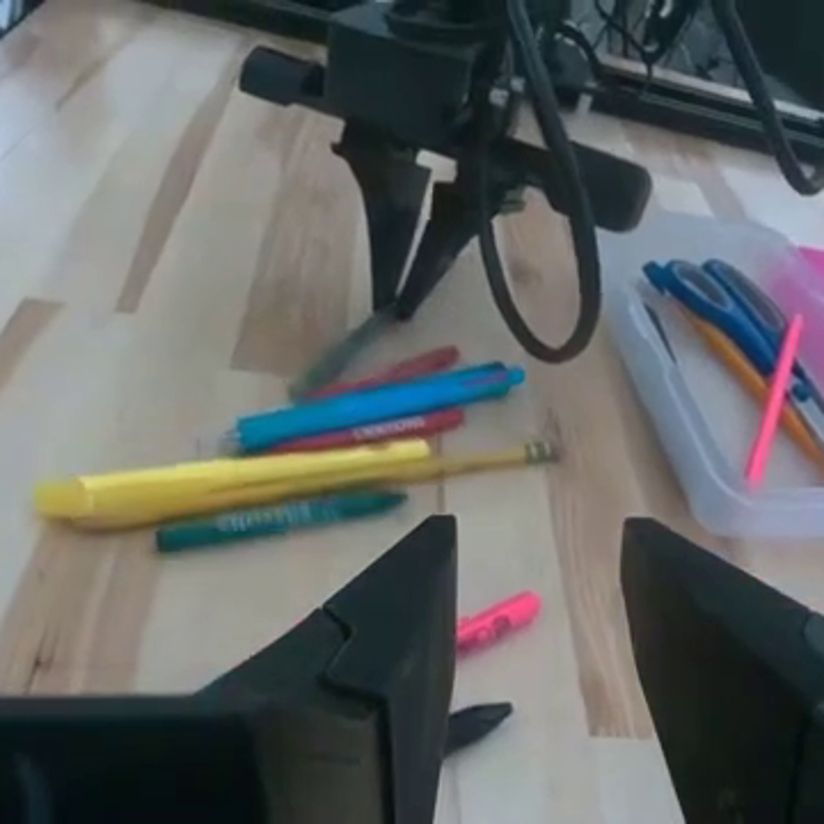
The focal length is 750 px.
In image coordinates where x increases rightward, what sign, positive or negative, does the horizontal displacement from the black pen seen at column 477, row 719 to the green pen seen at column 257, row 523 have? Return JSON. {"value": "negative"}
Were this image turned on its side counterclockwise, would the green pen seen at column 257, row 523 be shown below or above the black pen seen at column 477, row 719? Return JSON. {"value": "below"}
